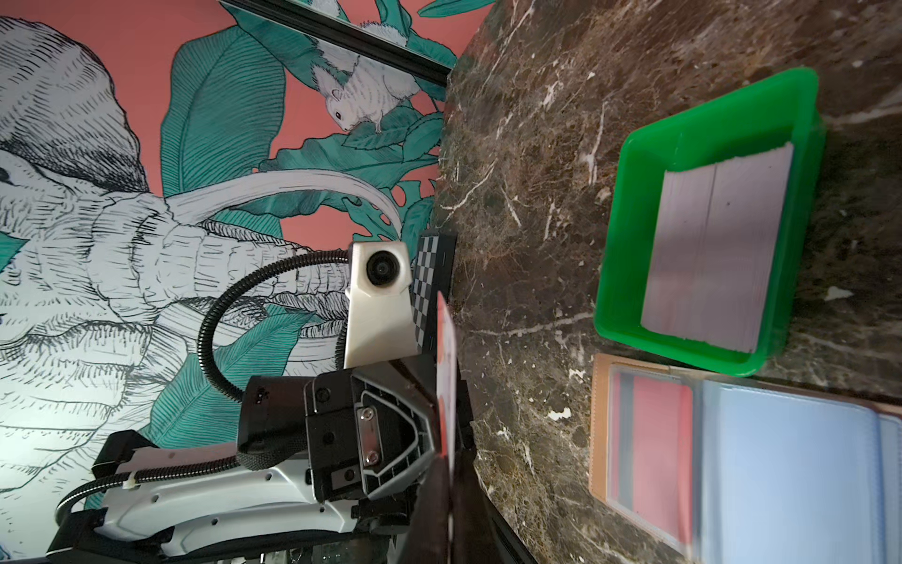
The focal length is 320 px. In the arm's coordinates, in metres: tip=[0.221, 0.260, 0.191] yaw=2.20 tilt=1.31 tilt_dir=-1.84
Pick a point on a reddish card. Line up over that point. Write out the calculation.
Reddish card: at (655, 439)
Spot straight below the gripper: (771, 458)
Offset right in the image ≈ -0.057 m
Offset up in the image ≈ 0.007 m
Image right, in the arm's axes = (cos(yaw), sin(yaw)) = (cos(2.20), sin(2.20)) = (-0.589, 0.808)
Image up, in the arm's axes = (-sin(yaw), cos(yaw)) = (-0.808, -0.589)
Move = offset right × image right + offset up × image up = -0.057 × (-0.589, 0.808) + 0.007 × (-0.808, -0.589) = (0.028, -0.050) m
New position = tip + move = (0.221, 0.260) + (0.028, -0.050) = (0.249, 0.210) m
Distance to move = √(0.028² + (-0.050)²) = 0.057 m
Lined up already (within 0.02 m)? 0.057 ≥ 0.02, so no
